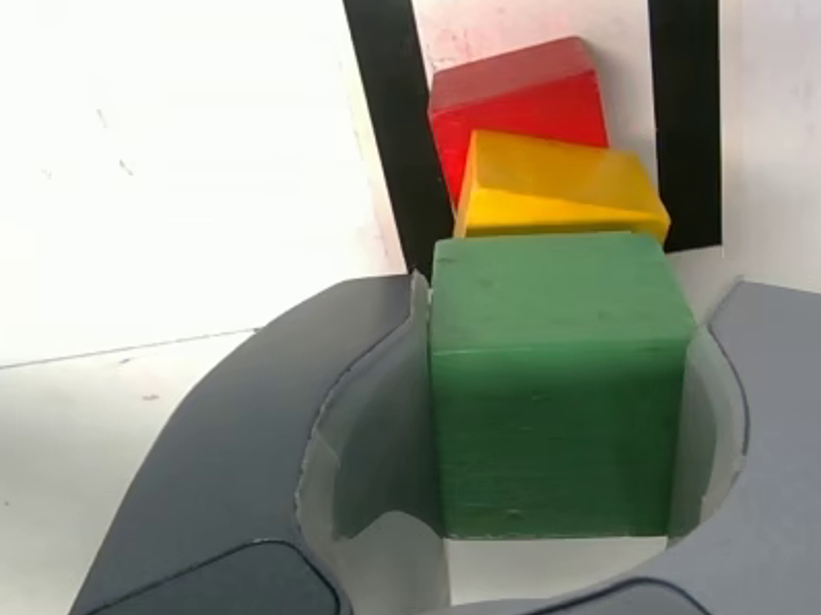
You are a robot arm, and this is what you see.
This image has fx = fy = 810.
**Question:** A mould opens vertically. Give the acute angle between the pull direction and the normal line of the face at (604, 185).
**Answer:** 90 degrees

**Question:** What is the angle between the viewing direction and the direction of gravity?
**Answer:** 29 degrees

